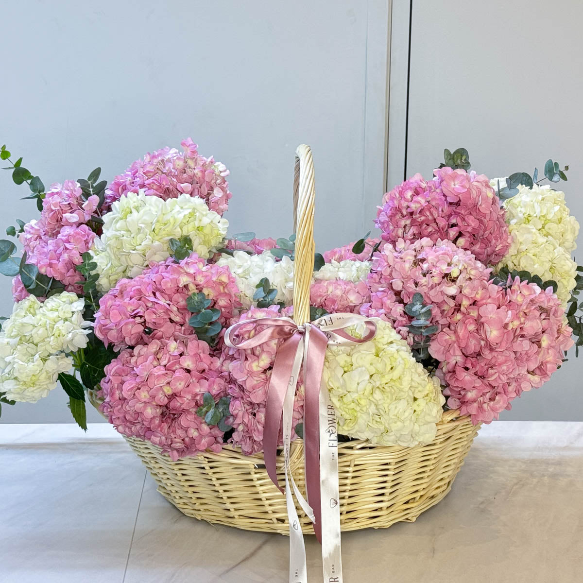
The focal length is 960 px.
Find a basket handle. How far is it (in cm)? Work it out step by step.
Position in the image: (303, 233)
Endpoints: (302, 322), (303, 144)
Apparent size = √((303 − 302)² + (322 − 144)²) = 178 px
True size ≈ 22.7 cm
Distance = focal length × true size ÷ apparent size = 960 × 22.7 ÷ 178 = 122.4 cm
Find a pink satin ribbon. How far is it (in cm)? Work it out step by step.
Position in the image: (312, 384)
Endpoints: (300, 326), (318, 539)
Apparent size = √((318 − 300)² + (539 − 326)²) = 214 px
True size ≈ 26.9 cm
Distance = focal length × true size ÷ apparent size = 960 × 26.9 ÷ 214 = 120.7 cm
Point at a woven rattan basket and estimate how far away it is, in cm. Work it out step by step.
Position in the image: (361, 463)
Endpoints: (276, 530), (311, 154)
Apparent size = √((311 − 276)² + (530 − 154)²) = 378 px
True size ≈ 51.4 cm
Distance = focal length × true size ÷ apparent size = 960 × 51.4 ÷ 378 = 130.5 cm
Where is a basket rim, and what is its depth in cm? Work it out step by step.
Position in the image: (297, 442)
Endpoints: (108, 422), (469, 419)
Apparent size = √((469 − 108)² + (422 − 419)²) = 361 px
True size ≈ 47.4 cm
Distance = focal length × true size ÷ apparent size = 960 × 47.4 ÷ 361 = 126.0 cm
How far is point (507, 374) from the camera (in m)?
1.250
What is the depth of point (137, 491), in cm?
147.1
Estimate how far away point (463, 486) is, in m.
1.482
